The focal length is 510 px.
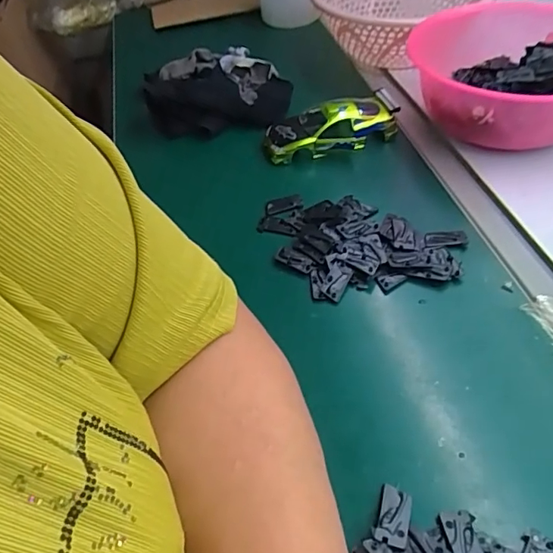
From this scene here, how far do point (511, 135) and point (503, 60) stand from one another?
0.137 metres

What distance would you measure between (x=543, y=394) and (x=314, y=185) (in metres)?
0.288

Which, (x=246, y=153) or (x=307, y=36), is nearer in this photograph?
(x=246, y=153)

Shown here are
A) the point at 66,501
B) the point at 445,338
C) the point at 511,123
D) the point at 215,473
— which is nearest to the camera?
the point at 66,501

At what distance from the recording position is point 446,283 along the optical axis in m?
0.381

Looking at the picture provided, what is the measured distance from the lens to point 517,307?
14.18 inches

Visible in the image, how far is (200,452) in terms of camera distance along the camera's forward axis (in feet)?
0.765

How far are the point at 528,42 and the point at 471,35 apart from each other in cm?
5.5

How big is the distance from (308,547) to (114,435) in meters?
0.094

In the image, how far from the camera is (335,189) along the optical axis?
50.9 cm

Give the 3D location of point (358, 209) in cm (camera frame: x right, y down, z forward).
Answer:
(7.1, -5.8, 43.9)

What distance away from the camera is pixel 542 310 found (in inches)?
13.97

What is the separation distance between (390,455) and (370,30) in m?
0.425

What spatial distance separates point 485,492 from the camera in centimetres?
28.3

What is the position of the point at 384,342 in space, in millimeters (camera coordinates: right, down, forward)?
(77, 47, 360)

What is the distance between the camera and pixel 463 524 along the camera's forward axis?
0.886 feet

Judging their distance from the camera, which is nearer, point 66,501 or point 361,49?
point 66,501

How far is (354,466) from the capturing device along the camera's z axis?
0.995 feet

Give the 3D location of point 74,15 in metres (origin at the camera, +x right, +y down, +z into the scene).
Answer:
(-0.325, -0.421, 0.816)

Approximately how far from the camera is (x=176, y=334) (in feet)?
0.795

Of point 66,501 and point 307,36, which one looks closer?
point 66,501

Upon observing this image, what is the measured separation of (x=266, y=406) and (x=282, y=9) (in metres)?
0.702

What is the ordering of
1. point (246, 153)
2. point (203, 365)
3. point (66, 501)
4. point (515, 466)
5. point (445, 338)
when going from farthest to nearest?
point (246, 153), point (445, 338), point (515, 466), point (203, 365), point (66, 501)
